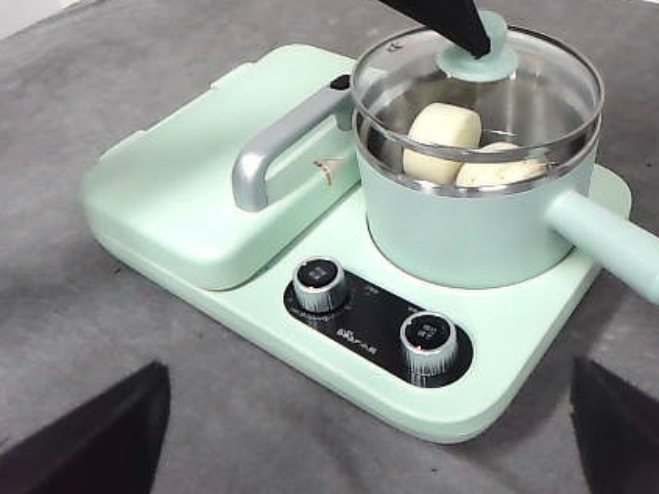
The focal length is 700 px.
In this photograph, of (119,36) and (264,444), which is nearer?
(264,444)

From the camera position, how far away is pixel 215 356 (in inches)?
20.18

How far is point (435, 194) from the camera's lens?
40.2 centimetres

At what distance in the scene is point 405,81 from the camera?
18.68 inches

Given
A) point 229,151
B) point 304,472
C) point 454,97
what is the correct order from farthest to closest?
point 229,151 → point 454,97 → point 304,472

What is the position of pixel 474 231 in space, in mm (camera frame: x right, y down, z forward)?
(86, -9, 414)

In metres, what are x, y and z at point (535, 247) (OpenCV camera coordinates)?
(0.127, 0.000, 0.429)

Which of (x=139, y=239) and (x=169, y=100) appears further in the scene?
(x=169, y=100)

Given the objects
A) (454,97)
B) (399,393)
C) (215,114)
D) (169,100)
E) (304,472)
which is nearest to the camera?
(399,393)

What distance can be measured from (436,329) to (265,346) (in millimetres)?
122

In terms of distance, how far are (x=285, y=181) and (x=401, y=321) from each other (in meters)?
0.131

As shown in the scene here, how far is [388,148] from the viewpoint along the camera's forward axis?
45.5 centimetres

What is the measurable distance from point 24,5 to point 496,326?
1.524m

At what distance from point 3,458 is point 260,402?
395 millimetres

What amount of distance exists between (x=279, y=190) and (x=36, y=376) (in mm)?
222

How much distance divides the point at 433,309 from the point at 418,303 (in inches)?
0.46

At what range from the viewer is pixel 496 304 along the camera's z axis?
44.1 centimetres

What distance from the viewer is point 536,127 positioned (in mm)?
465

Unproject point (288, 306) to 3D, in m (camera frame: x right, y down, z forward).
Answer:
(-0.026, 0.038, 0.460)

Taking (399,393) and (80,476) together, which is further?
(399,393)

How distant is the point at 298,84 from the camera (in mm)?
596

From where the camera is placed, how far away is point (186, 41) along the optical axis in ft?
2.859

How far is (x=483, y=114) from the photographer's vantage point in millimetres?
472
